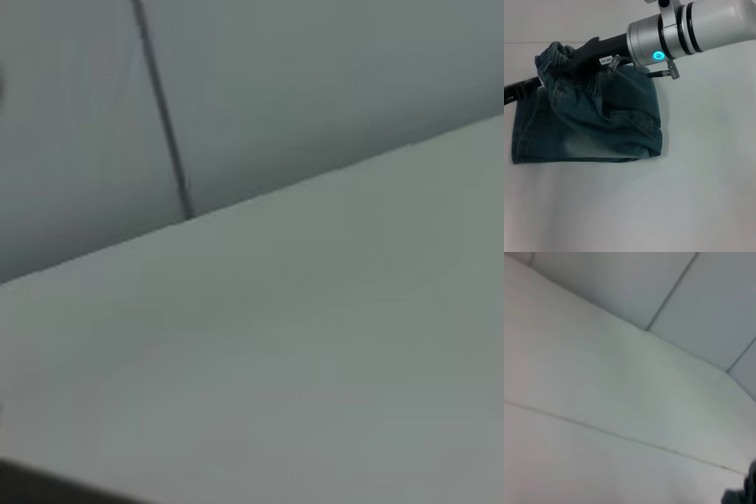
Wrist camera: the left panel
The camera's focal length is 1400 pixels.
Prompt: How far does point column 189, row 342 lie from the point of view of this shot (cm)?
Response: approximately 60.1 centimeters

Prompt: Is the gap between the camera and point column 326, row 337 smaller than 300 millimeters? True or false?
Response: false

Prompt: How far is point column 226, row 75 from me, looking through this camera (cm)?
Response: approximately 67.9 centimeters

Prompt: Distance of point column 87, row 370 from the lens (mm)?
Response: approximately 598 millimeters

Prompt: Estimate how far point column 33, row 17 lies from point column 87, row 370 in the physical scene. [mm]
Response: approximately 163 millimeters

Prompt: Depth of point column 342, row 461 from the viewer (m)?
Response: approximately 0.523 meters

